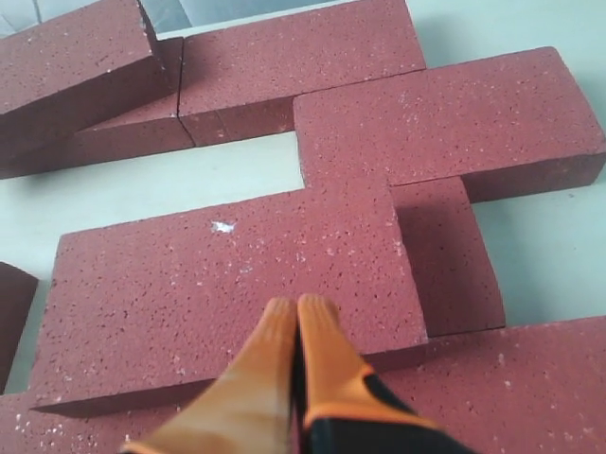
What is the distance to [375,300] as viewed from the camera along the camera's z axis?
27.1 cm

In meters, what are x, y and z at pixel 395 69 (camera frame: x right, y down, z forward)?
(0.086, -0.127, 0.431)

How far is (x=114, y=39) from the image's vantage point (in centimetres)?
44.7

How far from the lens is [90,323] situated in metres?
0.30

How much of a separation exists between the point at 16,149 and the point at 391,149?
0.36 meters

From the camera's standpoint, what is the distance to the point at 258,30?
0.49m

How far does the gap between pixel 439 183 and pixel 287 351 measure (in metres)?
0.30

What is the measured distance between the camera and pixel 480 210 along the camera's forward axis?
1.312 ft

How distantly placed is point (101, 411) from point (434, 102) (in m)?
0.34

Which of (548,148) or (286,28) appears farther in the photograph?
(286,28)

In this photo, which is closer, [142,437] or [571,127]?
[142,437]

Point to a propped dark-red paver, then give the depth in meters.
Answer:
[228,274], 0.297 meters

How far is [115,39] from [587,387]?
1.531 feet

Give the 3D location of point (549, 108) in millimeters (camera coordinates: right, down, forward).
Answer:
(200, -80, 379)

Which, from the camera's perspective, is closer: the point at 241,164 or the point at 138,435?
the point at 138,435

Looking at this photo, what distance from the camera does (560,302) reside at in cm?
35.0

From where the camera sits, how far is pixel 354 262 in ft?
0.94

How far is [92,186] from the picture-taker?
49.0cm
